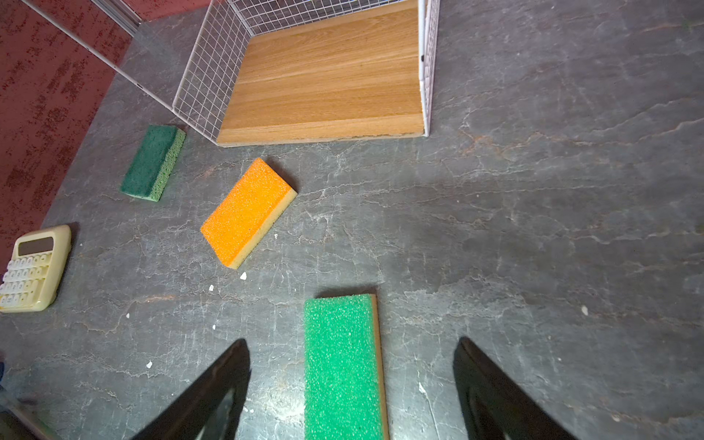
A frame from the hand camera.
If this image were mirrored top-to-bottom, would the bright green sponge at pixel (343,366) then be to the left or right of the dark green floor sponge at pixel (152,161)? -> right
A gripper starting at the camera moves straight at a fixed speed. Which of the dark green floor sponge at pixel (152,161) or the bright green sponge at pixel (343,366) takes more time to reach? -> the dark green floor sponge
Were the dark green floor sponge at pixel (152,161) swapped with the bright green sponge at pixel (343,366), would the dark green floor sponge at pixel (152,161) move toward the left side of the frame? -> no
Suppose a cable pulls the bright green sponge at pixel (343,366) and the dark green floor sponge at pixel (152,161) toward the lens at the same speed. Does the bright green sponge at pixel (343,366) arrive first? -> yes
